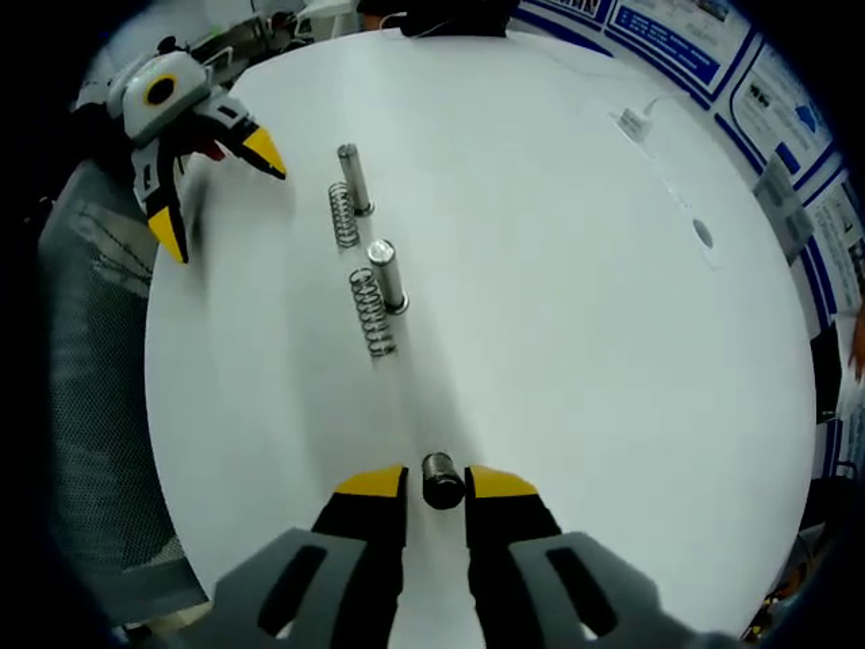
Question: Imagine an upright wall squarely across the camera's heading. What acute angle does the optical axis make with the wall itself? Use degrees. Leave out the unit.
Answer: 17

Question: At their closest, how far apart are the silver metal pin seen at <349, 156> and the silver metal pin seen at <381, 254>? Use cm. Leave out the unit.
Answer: 6

